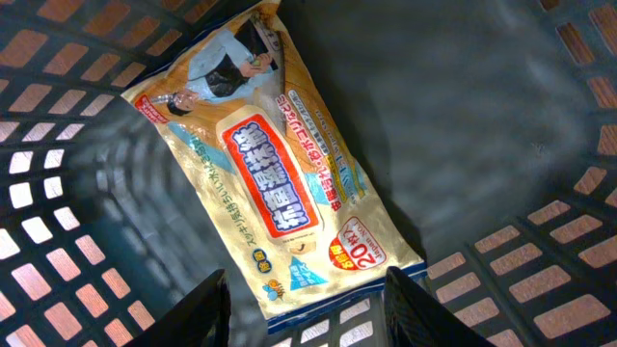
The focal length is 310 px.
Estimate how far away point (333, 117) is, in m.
0.23
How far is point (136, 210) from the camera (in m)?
0.27
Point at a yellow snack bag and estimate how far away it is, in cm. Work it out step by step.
Position in the image: (232, 105)
Opposite edges: (197, 43), (342, 302)
Span in the image = sqrt((342 - 197)^2 + (302 - 43)^2) = 297 px
Actual span: about 20.3 cm
Distance = focal length * actual span / span in the image = 310 * 20.3 / 297 = 21.2 cm
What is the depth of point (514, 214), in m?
0.21
